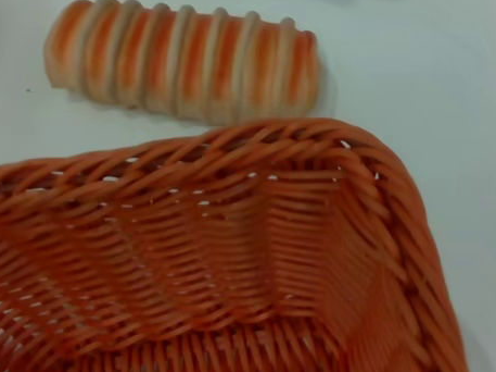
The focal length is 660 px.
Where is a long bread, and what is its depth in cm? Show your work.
Location: (182, 58)
Endpoints: (45, 49), (320, 78)
Span in the image = sqrt((320 - 45)^2 + (78 - 49)^2) = 277 px
Real span: about 13.6 cm
Distance = focal length * real span / span in the image = 660 * 13.6 / 277 = 32.4 cm
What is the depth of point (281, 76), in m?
0.316
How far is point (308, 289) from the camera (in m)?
0.263
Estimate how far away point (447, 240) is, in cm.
31.2
